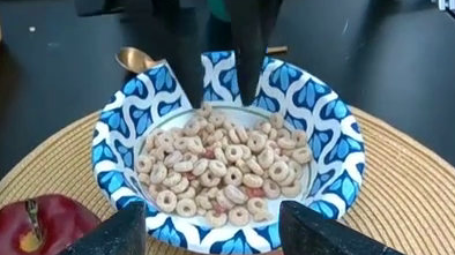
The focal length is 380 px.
The arm's lateral step to align the jaws with the blue-and-white dish @ (146, 107) is 3.7 cm left.
Depth aside, aligning with the spoon @ (135, 61) needs a move of 5.5 cm left and 1.4 cm up.
In the pointing direction, the distance still to close between the jaws and the woven board @ (420, 209) is 13.4 cm.
In this image, the depth of the spoon @ (135, 61) is roughly 37.7 cm.
